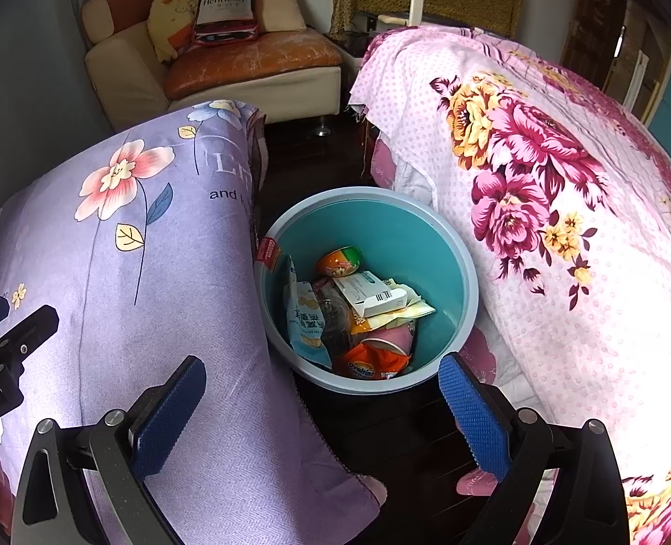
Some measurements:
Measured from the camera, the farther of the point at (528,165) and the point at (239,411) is the point at (528,165).
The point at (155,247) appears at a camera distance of nine inches.
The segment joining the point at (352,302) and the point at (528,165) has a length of eleven inches.
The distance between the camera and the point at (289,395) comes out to nine inches.
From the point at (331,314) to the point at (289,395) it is six inches.
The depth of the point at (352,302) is fourteen inches.
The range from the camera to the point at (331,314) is fourteen inches.
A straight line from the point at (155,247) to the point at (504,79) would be twenty-one inches long.
